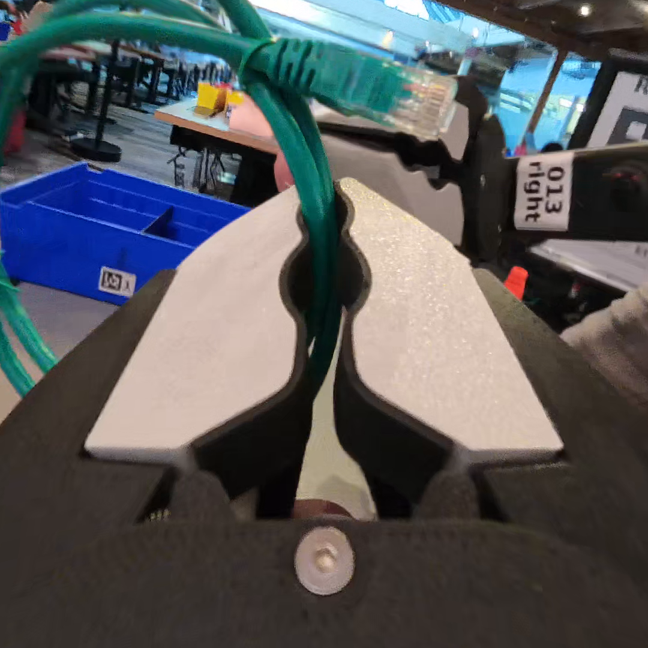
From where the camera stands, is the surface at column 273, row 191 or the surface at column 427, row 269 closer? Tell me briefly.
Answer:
The surface at column 427, row 269 is closer.
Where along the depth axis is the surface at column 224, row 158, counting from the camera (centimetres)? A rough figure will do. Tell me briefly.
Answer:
Roughly 437 centimetres from the viewpoint.
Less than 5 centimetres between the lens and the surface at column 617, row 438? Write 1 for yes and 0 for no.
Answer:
0
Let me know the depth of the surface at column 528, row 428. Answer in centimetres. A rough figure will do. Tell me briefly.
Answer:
I'd estimate 7 centimetres.
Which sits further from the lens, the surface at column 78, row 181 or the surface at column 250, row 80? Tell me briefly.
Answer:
I think the surface at column 78, row 181.
